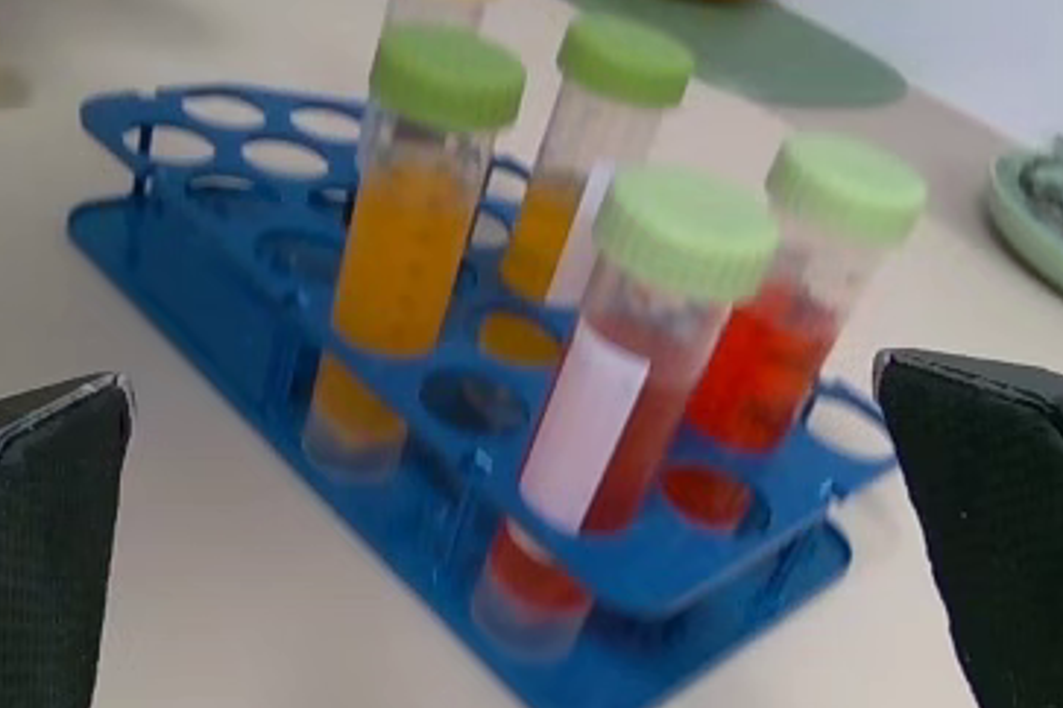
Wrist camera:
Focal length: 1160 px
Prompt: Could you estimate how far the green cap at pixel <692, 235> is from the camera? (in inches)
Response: About 8.3 inches.

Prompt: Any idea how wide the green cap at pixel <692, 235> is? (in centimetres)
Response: About 3.2 centimetres.

